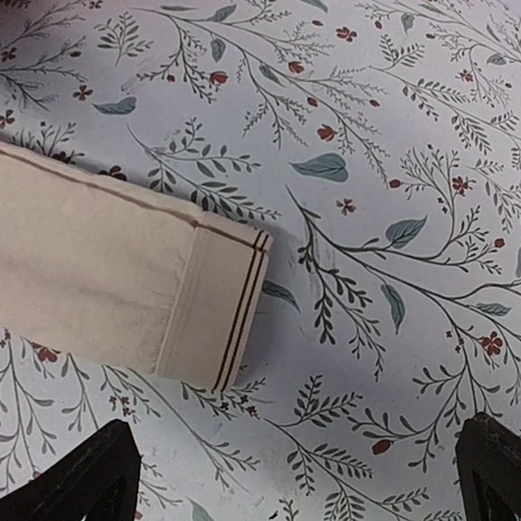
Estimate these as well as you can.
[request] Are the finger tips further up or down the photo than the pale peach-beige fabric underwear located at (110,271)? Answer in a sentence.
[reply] In the photo, the finger tips appear further down.
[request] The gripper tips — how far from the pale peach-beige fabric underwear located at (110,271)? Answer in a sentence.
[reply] The gap from the gripper tips to the pale peach-beige fabric underwear located at (110,271) is around 12.3 centimetres.
